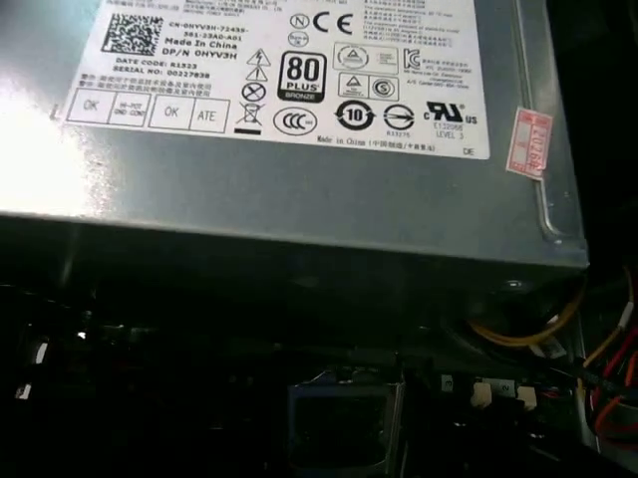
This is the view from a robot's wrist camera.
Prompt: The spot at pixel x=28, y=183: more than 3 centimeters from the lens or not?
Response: Yes.

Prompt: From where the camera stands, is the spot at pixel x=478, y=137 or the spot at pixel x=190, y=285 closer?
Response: spot at pixel x=478, y=137

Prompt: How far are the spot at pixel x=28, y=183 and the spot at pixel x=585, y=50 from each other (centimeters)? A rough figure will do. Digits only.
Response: 17

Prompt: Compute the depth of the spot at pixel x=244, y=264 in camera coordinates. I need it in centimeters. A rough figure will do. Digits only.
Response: 8

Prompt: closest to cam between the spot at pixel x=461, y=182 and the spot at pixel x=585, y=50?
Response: spot at pixel x=461, y=182

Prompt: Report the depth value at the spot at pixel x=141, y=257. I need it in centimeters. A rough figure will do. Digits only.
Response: 8

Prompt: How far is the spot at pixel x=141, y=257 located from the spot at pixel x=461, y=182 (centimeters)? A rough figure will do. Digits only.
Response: 7

